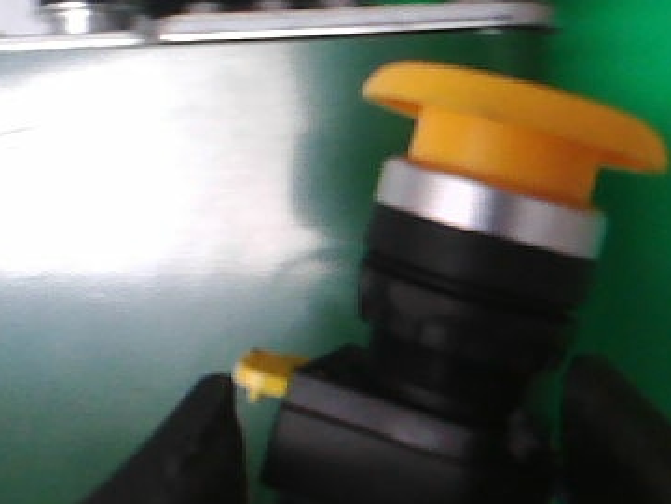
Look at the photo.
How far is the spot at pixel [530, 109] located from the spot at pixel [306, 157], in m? Roughly 0.088 m in a straight line.
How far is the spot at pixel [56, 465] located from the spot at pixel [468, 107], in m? Roughly 0.126 m in a straight line.
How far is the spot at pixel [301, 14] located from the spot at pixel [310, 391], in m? Roughly 0.103 m in a straight line.
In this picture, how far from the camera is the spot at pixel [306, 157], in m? About 0.186 m from the camera.
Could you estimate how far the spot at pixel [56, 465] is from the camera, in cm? Roughly 19.1 cm.
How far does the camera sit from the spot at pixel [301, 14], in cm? About 18.6 cm from the camera.
